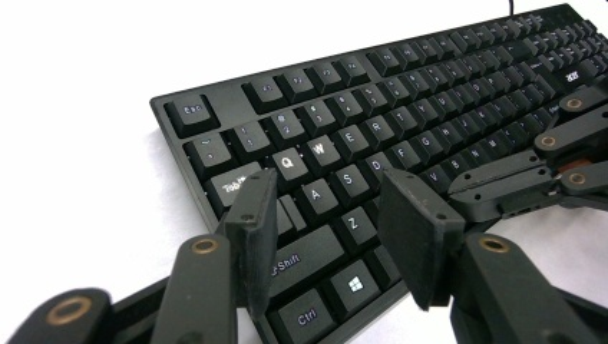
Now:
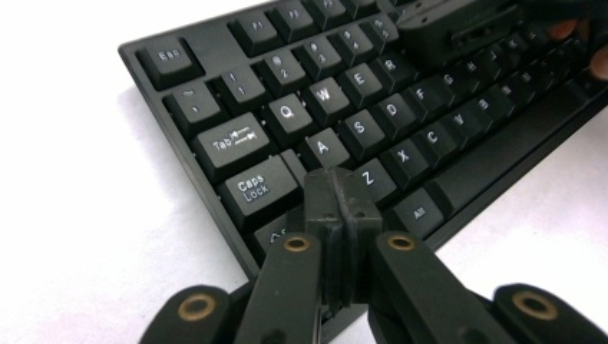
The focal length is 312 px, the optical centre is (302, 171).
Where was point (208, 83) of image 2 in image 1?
[222, 134]
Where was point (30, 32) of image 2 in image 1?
[76, 81]
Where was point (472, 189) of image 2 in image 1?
hidden
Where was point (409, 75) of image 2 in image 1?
[392, 136]
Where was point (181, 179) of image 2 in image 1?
[191, 214]
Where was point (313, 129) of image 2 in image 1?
[308, 179]
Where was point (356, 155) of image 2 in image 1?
[343, 203]
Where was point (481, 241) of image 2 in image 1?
hidden
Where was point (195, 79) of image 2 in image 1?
[212, 130]
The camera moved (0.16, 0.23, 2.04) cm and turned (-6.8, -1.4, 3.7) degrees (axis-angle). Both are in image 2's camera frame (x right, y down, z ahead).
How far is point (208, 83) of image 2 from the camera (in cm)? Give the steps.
Same point in image 1: (222, 134)
Lens distortion: small
Without the rotation = (222, 134) rotated by (6.8, 1.4, -3.7) degrees = (225, 101)
Disparity in y = 101 - 83 = 18 px
Pixels from centre = 101 - 171 = -70 px
Depth = (focal length * move down - pixels from centre * move ahead) / disparity = (312 * 0.23 - (-70) * 2.04) / 18 = (71.76 - (-142.8)) / 18 = 214.56 / 18 = 11.9 cm
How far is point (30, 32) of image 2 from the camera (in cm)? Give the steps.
Same point in image 1: (76, 81)
Lens distortion: small
Without the rotation = (76, 81) rotated by (6.8, 1.4, -3.7) degrees = (72, 56)
Disparity in x = 72 - 30 = 42 px
Pixels from centre = 72 - 302 = -230 px
Depth = (focal length * move right - pixels from centre * move ahead) / disparity = (312 * 0.16 - (-230) * 2.04) / 42 = (49.92 - (-469.2)) / 42 = 519.12 / 42 = 12.4 cm
